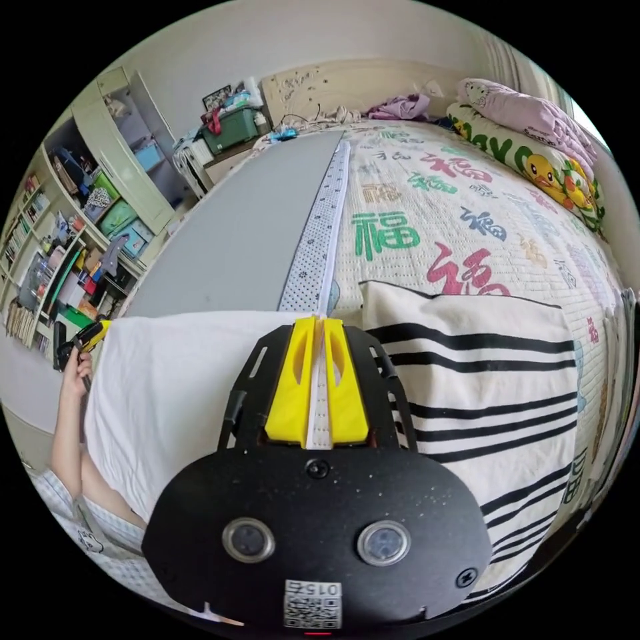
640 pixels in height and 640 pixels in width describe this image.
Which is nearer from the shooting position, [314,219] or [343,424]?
[343,424]

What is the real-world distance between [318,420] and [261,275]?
0.17 meters

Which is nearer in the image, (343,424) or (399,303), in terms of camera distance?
(343,424)

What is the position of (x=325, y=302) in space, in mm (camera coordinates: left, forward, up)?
(-4, 193, 22)

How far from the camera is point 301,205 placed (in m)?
0.29

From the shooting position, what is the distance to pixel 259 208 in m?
0.32

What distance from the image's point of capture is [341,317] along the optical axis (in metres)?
0.19

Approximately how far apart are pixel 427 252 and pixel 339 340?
0.596 feet

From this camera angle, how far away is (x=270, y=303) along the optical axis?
7.71 inches

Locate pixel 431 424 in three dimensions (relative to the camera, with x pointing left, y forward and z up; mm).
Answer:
(-70, 97, -64)

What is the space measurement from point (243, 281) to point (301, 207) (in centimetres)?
17.4

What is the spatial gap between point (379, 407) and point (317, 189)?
387mm

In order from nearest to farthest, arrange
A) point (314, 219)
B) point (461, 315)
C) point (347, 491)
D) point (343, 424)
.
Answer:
point (347, 491), point (343, 424), point (461, 315), point (314, 219)

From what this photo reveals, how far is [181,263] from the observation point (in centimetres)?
29.3

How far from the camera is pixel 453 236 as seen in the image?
0.654ft

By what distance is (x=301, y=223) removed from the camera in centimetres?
26.3

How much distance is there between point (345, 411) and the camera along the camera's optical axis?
2.58 inches

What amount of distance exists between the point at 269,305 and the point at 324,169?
0.40 m

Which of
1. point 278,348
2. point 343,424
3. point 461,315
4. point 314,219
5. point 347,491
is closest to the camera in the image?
point 347,491

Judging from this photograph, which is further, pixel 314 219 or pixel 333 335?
pixel 314 219

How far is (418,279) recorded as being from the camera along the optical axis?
186 millimetres

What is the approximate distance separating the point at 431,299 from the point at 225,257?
0.904ft

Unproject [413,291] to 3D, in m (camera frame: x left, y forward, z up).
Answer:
(-0.081, 0.155, 0.029)
